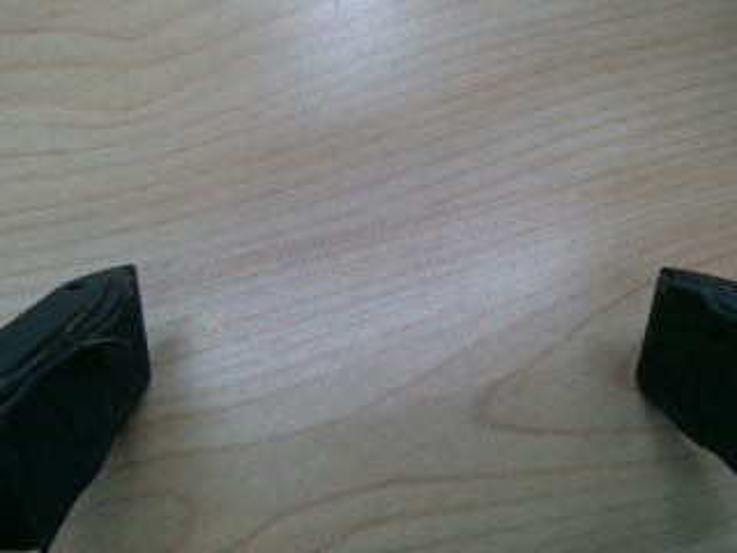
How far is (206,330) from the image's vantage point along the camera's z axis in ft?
0.33

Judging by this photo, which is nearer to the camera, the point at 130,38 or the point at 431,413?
the point at 431,413

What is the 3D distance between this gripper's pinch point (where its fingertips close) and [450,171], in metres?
0.03

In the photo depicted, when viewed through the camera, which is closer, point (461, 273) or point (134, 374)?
point (134, 374)

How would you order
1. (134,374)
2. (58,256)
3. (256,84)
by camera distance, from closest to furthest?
1. (134,374)
2. (58,256)
3. (256,84)

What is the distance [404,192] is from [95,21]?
9.8cm

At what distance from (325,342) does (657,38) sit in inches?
4.84

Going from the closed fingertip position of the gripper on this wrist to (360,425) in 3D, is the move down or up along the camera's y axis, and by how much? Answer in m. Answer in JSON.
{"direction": "down", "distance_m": 0.026}

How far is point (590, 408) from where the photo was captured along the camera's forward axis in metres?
0.10

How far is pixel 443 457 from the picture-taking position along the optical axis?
3.68 inches

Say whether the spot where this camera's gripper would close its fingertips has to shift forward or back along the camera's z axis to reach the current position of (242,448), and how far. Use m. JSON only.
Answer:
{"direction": "back", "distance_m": 0.020}

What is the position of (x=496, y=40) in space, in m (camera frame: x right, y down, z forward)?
(0.034, -0.064, 0.136)

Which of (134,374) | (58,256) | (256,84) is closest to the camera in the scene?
(134,374)

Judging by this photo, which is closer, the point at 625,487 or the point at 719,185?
the point at 625,487

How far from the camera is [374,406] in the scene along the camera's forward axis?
0.10 meters

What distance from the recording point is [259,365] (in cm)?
9.8

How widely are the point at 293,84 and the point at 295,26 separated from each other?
0.067 feet

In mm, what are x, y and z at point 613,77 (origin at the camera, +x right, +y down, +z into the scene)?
(63, -52, 133)

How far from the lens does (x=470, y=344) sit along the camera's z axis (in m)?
0.10

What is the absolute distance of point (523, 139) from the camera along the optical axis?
12.3 centimetres

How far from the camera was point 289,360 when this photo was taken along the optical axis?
0.325 feet

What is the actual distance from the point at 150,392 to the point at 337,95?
0.08 meters

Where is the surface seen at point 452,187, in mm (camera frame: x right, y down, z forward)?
(19, -20, 117)

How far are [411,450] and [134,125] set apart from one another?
9.8cm

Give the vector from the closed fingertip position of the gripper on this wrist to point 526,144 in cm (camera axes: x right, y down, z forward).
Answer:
(3.4, -3.4, 1.1)

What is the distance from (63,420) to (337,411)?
47 millimetres

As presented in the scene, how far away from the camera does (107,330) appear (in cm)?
7.1
